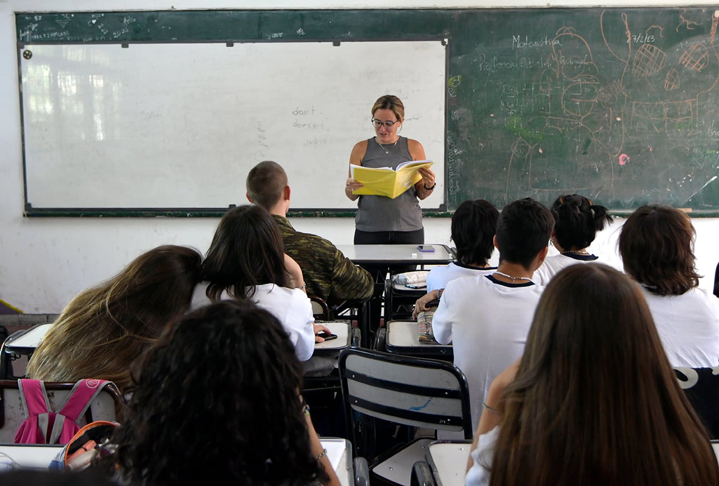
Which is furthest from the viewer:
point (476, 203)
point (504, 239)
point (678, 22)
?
point (678, 22)

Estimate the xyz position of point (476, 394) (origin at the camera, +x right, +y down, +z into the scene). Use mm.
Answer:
(361, 466, 1861)

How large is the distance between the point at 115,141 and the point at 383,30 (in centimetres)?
236

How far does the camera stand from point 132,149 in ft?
16.4

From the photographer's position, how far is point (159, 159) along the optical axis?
4984 millimetres

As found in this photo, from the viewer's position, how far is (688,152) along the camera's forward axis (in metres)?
4.73

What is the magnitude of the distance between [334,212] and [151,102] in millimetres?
1742

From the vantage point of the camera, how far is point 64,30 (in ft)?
16.0

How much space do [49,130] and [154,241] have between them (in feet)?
4.06

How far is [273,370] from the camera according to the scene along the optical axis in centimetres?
79

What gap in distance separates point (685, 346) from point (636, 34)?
138 inches

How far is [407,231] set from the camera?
13.5 feet

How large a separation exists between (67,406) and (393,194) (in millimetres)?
2528

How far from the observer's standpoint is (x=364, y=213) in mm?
4125

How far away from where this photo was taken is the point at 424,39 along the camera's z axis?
4.71 m

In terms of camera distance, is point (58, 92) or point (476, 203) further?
point (58, 92)

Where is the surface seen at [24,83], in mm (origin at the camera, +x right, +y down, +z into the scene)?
(-2756, -1308, 4973)

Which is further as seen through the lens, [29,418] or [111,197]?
[111,197]

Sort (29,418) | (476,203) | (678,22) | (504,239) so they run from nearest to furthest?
1. (29,418)
2. (504,239)
3. (476,203)
4. (678,22)

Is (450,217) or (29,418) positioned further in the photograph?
(450,217)

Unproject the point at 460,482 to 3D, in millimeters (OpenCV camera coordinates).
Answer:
(213, 505, 1273)

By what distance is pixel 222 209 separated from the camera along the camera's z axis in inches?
198

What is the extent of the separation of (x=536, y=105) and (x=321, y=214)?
190 cm
